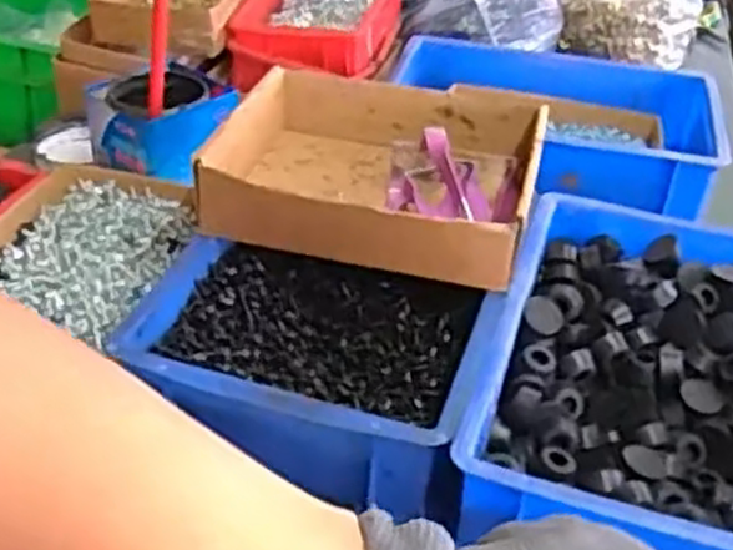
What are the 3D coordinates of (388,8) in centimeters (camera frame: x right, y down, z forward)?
(2.3, -27.8, 98.8)

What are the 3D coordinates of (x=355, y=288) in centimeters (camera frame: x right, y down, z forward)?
(-0.7, 0.9, 64.2)

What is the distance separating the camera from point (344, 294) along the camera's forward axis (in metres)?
0.639

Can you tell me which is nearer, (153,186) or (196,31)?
(153,186)

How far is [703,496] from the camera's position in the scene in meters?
0.534

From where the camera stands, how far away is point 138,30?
2.989 feet

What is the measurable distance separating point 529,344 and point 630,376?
0.221 ft

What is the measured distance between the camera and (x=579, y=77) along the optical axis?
0.952m

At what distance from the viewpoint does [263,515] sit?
8.29 inches

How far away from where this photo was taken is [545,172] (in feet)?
2.655

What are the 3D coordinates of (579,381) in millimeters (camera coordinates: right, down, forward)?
(130, 65, 584)

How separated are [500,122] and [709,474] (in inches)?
11.91

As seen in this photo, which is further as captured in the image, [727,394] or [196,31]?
[196,31]

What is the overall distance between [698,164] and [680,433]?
30.1 cm

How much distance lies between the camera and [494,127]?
2.367ft

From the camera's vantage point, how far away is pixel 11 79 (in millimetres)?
1084

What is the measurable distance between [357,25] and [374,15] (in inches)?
1.56

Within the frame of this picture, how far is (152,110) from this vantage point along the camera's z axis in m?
0.746

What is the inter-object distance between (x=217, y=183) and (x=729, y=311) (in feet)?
1.103

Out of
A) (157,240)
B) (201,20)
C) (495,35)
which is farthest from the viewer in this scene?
(495,35)

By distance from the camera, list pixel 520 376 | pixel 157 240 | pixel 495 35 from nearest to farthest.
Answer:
pixel 520 376 → pixel 157 240 → pixel 495 35

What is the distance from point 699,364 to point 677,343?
1.9cm
